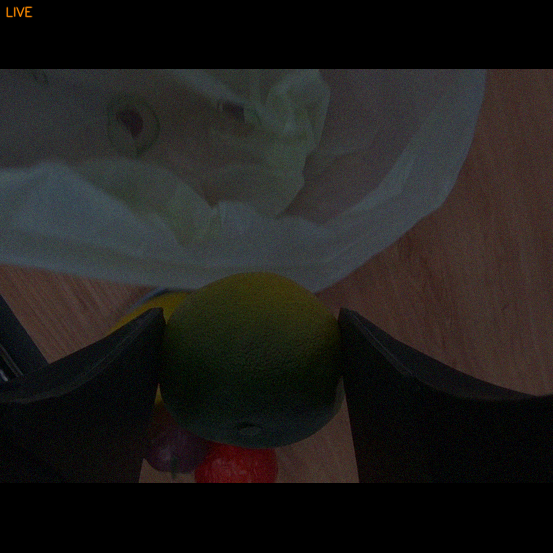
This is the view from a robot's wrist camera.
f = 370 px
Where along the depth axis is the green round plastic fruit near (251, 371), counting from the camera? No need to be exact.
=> The green round plastic fruit near (251, 371) sits about 4 in away.
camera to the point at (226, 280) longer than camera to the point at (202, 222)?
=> no
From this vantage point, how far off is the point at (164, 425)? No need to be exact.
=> That's 11 in.
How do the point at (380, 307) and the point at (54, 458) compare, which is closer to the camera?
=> The point at (54, 458) is nearer.
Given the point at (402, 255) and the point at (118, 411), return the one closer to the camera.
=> The point at (118, 411) is closer to the camera.
